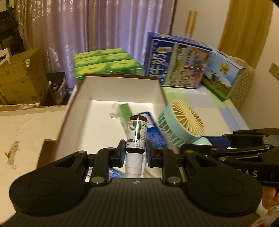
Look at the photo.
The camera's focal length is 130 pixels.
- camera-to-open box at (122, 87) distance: 434 mm.
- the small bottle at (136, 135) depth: 146 mm.
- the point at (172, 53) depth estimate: 465 mm.
